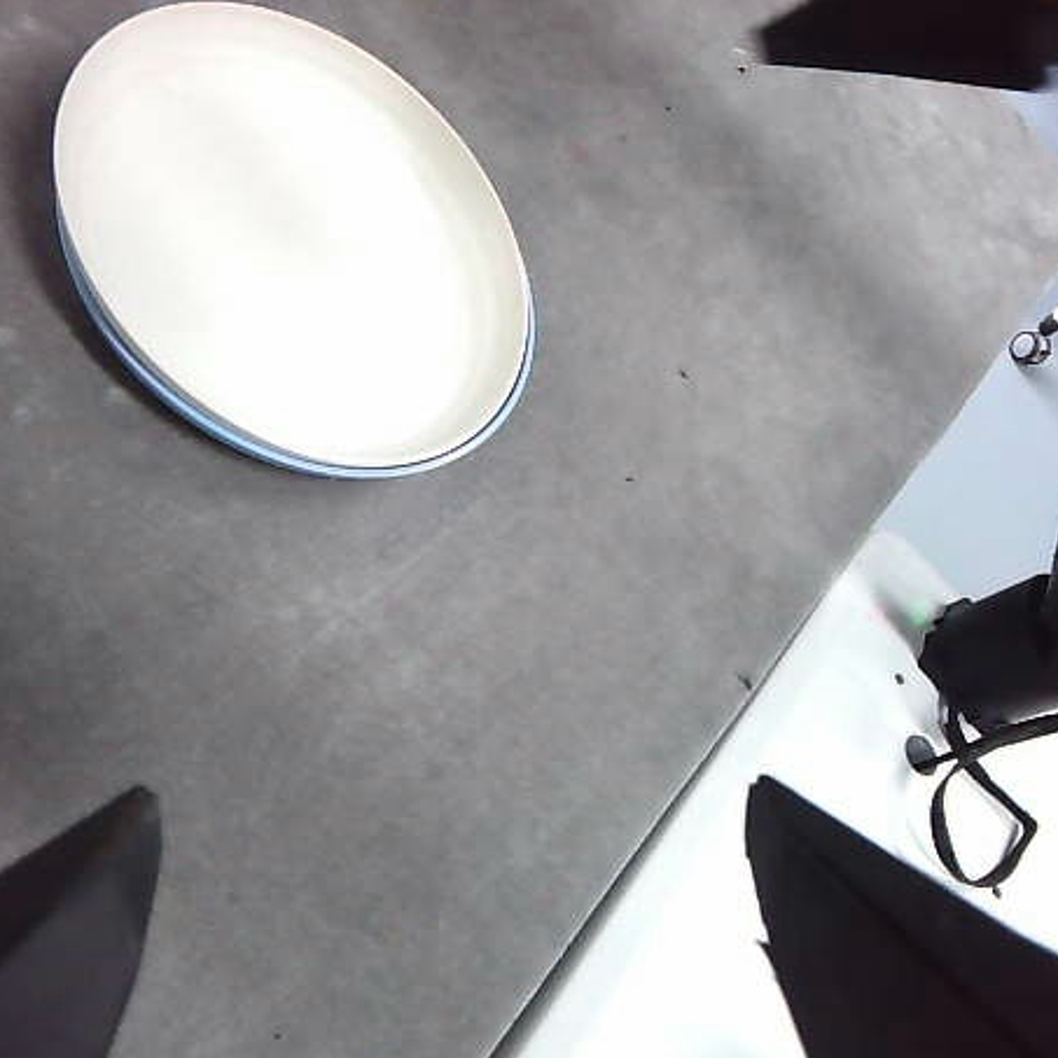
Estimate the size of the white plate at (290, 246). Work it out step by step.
Actual span: about 21.2 cm
Edge pixels: (92, 47), (482, 437)
Span in pixels = sqrt((482 - 92)^2 + (437 - 47)^2) = 552 px
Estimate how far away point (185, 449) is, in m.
0.395
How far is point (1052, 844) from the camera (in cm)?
53.0
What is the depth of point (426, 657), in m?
0.409
